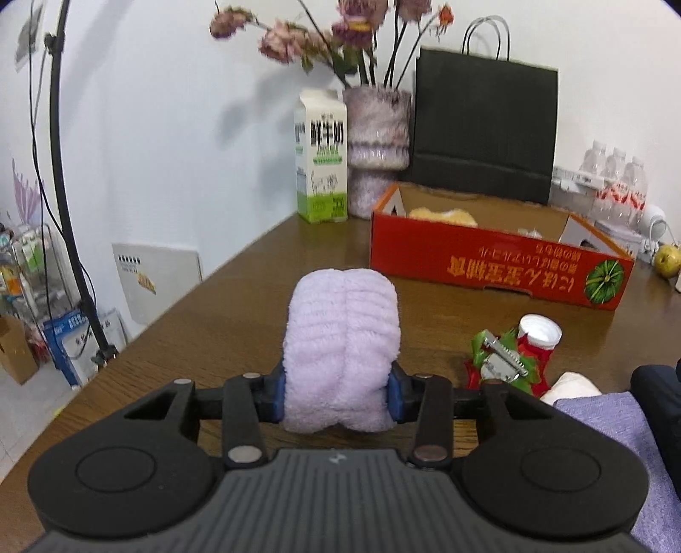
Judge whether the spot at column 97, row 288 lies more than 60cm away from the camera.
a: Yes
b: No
a
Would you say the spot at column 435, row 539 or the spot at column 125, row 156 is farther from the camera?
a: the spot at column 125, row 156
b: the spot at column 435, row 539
a
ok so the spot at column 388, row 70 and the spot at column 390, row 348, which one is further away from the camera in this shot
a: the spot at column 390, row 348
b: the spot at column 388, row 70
b
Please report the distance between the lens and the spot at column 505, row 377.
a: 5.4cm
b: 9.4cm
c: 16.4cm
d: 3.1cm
c
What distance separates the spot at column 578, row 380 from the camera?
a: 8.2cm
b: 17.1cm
b
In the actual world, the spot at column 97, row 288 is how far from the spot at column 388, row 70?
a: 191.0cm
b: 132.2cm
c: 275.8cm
b
